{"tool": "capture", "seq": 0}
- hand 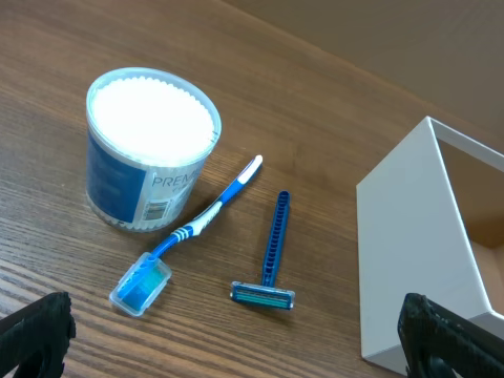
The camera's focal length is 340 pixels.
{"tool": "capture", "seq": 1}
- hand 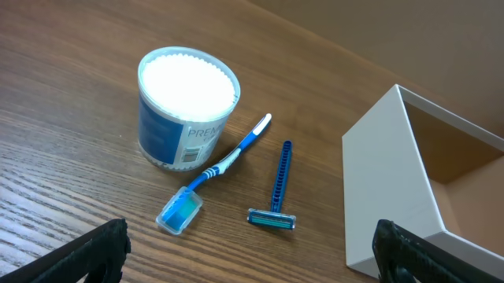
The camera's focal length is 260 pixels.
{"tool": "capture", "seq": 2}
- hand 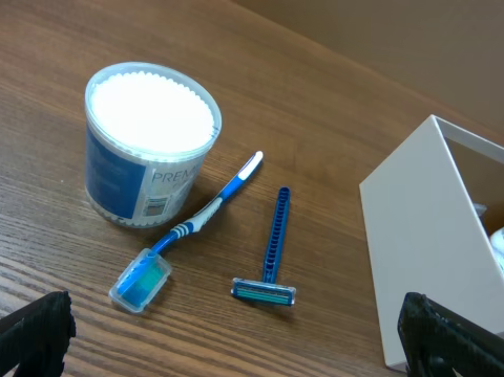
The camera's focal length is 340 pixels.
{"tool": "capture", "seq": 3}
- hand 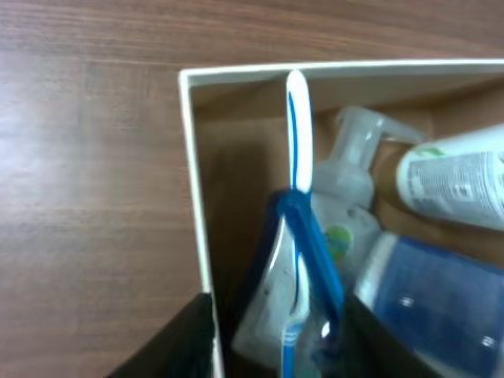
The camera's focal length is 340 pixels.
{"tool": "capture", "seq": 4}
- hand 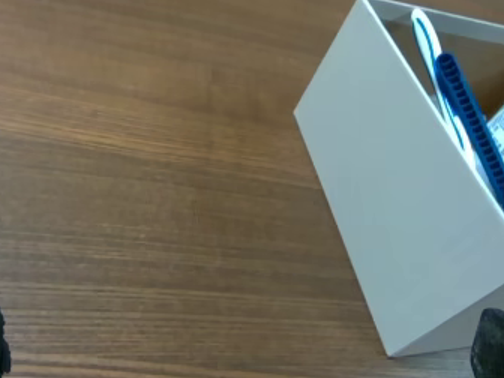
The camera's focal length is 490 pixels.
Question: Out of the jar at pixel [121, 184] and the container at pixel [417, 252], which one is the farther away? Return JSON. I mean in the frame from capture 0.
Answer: {"value": "container"}

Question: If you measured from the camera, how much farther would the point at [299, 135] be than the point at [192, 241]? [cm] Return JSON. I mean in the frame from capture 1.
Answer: {"value_cm": 12.8}

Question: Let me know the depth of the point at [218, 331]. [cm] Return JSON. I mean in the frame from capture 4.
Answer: {"value_cm": 24.0}

